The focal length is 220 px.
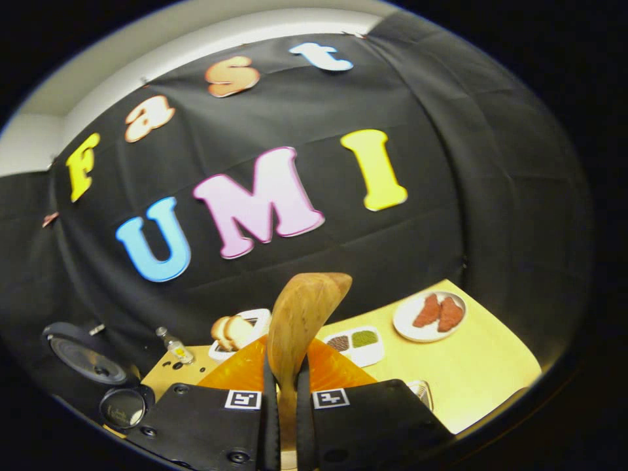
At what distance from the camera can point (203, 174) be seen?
0.609 metres

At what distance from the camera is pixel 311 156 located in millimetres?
658

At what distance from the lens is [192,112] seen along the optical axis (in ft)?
1.826

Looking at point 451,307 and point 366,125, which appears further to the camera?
point 366,125

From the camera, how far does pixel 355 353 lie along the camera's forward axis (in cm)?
45.8

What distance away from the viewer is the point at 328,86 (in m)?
0.631

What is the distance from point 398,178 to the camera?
712mm

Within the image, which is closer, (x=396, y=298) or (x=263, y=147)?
(x=263, y=147)

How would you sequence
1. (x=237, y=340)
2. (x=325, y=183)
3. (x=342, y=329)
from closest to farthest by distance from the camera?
1. (x=237, y=340)
2. (x=342, y=329)
3. (x=325, y=183)

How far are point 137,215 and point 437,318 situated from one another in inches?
42.06

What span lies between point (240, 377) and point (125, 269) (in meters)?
0.903

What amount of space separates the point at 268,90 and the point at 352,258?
78.0cm

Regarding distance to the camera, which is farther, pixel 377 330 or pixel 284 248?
pixel 284 248

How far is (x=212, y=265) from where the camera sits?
0.657m

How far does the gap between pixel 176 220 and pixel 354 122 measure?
29.94 inches

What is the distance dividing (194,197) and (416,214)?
0.808m

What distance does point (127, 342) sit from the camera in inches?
24.52

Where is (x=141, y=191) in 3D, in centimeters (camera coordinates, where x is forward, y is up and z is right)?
(57.1, 19.8, -63.4)

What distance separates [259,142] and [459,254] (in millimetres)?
999

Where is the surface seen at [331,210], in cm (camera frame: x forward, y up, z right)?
(69.2, 9.2, 6.1)

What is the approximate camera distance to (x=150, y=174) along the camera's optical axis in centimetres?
57.0

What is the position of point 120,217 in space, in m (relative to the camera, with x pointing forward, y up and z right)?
(0.561, 0.091, -0.760)

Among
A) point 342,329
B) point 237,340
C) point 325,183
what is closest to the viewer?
point 237,340
